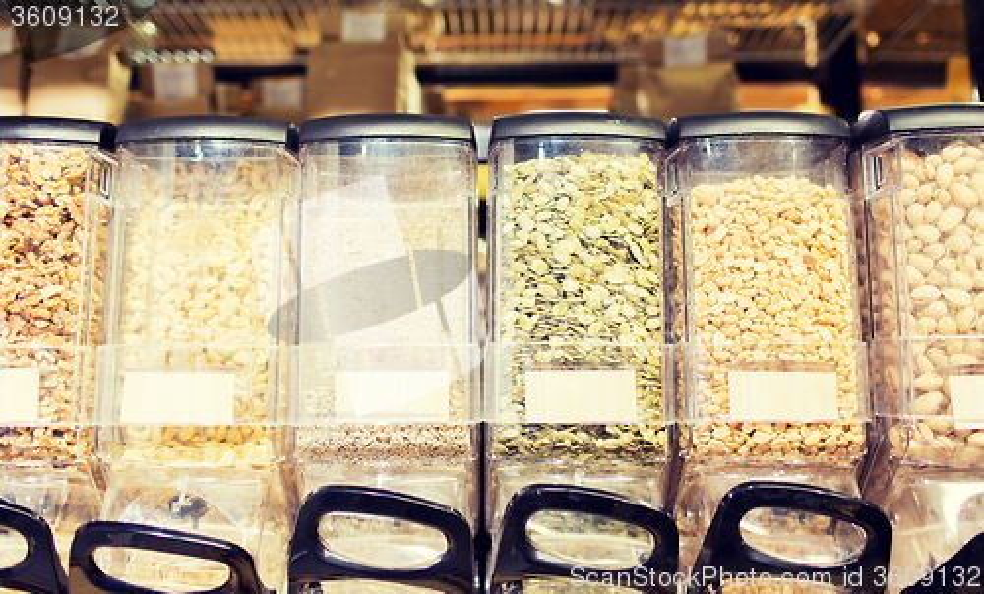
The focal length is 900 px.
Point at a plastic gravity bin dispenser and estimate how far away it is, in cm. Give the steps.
Location: (766, 313)
Edge pixels: (758, 113), (794, 557)
Span in the image = sqrt((794 - 758)^2 + (557 - 113)^2) = 445 px
Actual span: about 41.2 cm
Depth = focal length * actual span / span in the image = 900 * 41.2 / 445 = 83.3 cm
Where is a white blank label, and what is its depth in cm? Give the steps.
Location: (178, 398)
Edge pixels: (123, 400), (235, 398)
Span in the image = sqrt((235 - 123)^2 + (400 - 398)^2) = 112 px
Actual span: about 10.2 cm
Depth = focal length * actual span / span in the image = 900 * 10.2 / 112 = 82.0 cm
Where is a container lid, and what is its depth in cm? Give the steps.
Location: (756, 124)
Edge pixels: (670, 126), (849, 124)
Span in the image = sqrt((849 - 670)^2 + (126 - 124)^2) = 179 px
Actual span: about 17.5 cm
Depth = focal length * actual span / span in the image = 900 * 17.5 / 179 = 88.0 cm
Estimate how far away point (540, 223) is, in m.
0.845
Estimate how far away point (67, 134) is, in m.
0.884
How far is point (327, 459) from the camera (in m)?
0.825
